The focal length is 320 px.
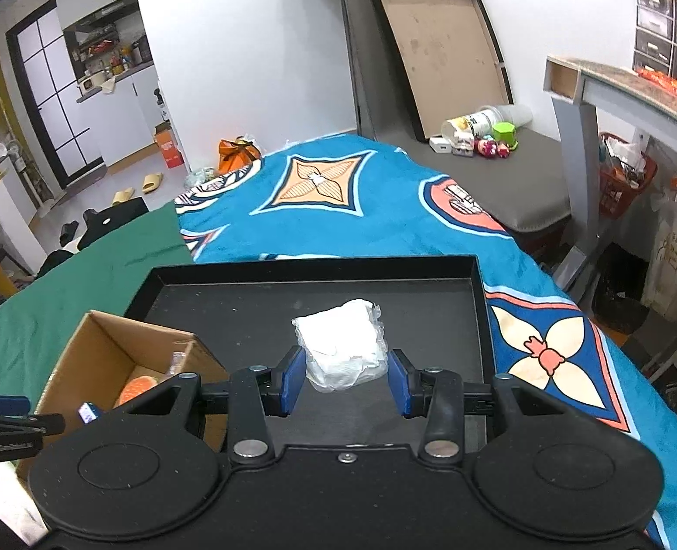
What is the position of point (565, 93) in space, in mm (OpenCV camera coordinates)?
(224, -181, 226)

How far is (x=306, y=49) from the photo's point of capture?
1283 mm

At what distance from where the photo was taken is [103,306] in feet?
1.39

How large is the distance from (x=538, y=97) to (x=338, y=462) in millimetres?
935

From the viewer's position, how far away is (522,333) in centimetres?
27.8

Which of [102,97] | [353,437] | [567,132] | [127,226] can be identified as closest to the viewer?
[353,437]

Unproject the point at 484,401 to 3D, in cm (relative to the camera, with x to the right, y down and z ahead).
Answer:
(4.3, 3.7, 8.4)

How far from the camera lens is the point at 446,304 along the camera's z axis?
31.6 cm

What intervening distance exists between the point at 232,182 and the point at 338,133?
1226 millimetres

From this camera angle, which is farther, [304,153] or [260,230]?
[304,153]

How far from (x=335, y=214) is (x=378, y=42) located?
0.46 m

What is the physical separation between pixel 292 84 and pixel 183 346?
1508 mm

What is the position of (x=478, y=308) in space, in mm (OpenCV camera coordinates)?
(136, 33, 295)

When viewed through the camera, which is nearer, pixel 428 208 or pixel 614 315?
pixel 428 208

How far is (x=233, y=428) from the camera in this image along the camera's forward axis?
2.45 inches

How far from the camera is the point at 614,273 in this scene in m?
0.52

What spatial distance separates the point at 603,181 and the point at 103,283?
2.791 feet

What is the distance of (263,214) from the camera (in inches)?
19.81

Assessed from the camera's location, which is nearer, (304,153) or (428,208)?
(428,208)

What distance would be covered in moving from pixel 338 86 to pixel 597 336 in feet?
5.34

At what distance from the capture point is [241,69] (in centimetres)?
123.1

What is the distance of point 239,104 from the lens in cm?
133.2

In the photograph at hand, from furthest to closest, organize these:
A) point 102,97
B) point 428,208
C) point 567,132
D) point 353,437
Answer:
point 102,97
point 428,208
point 567,132
point 353,437
